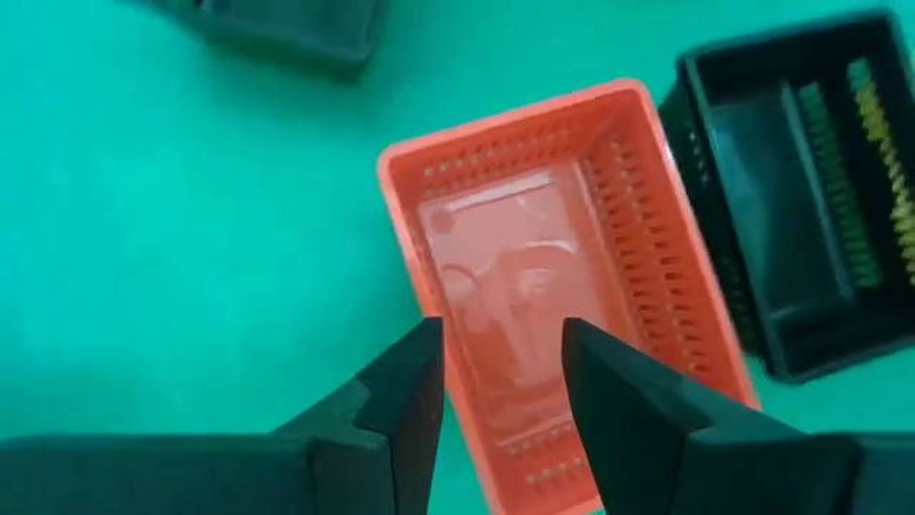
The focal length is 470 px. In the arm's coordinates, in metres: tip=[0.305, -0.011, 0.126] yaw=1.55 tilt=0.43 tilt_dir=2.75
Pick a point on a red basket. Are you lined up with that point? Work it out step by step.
Red basket: pixel (556, 272)
Going straight down, the gripper lands at: (440, 312)
Offset right in the image ≈ 0.058 m
Offset up in the image ≈ 0.020 m
Image right, in the arm's axes = (cos(yaw), sin(yaw)) = (cos(1.55), sin(1.55)) = (0.021, 1.000)
Image up, in the arm's axes = (-sin(yaw), cos(yaw)) = (-1.000, 0.021)
Move = offset right · image right + offset up · image up = 0.058 · (0.021, 1.000) + 0.020 · (-1.000, 0.021) = (-0.019, 0.058) m
Target = tip + move = (0.305, -0.011) + (-0.019, 0.058) = (0.286, 0.047) m
Length of the move = √((-0.019)² + 0.058²) = 0.061 m
Lined up (within 0.02 m)? 0.061 ≥ 0.02, so no
